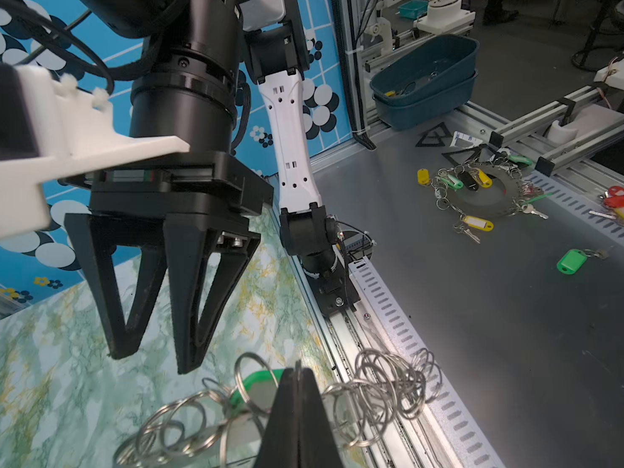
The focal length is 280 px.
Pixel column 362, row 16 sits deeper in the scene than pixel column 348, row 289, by 10.9 centimeters.
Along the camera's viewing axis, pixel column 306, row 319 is 45.8 centimeters out.
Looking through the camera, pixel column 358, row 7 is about 56.6 centimeters away.
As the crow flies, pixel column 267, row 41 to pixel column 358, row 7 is 35.5 centimeters.
